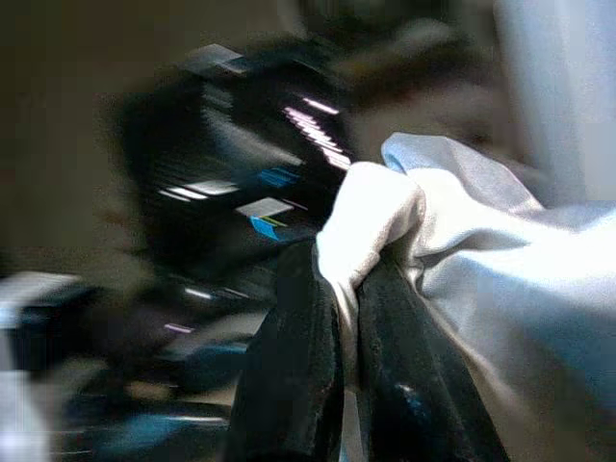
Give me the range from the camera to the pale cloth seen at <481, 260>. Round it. The depth is 3in.
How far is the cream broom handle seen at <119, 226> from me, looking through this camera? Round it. This photo doesn't show any cream broom handle.
